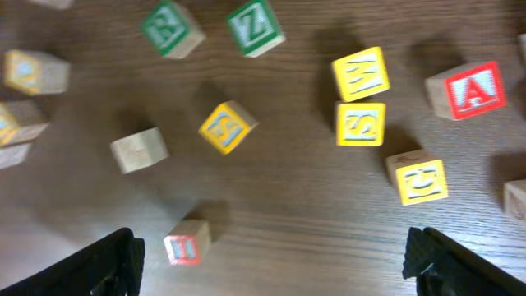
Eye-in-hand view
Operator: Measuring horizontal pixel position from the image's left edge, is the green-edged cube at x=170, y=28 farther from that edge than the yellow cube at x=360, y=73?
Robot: No.
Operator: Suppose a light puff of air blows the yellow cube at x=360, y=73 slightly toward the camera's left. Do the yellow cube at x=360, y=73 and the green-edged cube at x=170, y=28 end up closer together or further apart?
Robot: Closer together.
